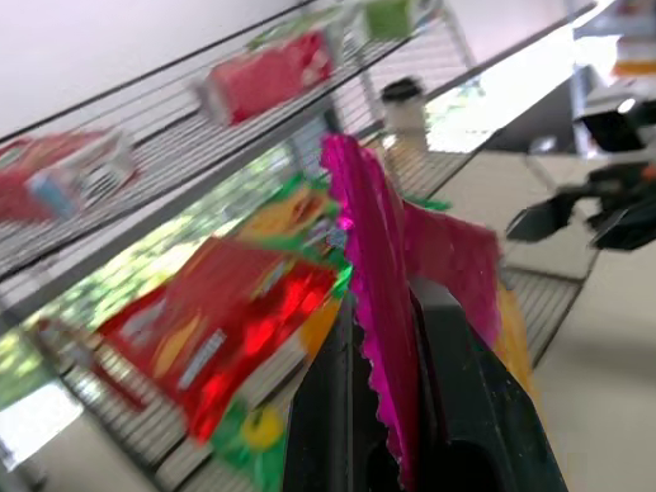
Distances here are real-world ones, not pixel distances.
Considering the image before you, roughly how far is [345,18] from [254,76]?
0.405 ft

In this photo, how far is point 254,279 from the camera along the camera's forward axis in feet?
1.182

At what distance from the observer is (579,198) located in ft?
1.219

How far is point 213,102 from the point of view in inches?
15.64

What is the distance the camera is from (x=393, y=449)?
62 millimetres

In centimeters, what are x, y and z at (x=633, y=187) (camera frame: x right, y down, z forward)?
(21.5, -4.2, 34.5)

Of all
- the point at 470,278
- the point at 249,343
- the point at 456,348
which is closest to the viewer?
the point at 456,348

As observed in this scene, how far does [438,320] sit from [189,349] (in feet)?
0.876

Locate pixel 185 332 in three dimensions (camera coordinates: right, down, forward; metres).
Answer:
(-0.092, 0.056, 0.328)

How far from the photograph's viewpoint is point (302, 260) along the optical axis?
377 mm

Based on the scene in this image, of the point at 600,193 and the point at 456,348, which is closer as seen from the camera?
the point at 456,348

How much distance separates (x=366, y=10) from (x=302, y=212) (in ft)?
0.673

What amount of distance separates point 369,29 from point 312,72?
0.104 meters

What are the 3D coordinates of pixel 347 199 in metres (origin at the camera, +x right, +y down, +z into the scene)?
(0.003, -0.006, 0.070)

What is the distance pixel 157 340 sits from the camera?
33.0cm

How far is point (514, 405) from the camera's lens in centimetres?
6.5

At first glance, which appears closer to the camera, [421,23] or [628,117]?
[628,117]

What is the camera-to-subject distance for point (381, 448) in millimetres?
62

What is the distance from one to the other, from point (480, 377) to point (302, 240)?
0.355 m

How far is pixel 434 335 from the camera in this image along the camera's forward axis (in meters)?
0.072

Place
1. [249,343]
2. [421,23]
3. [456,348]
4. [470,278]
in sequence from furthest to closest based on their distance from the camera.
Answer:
[421,23]
[249,343]
[470,278]
[456,348]
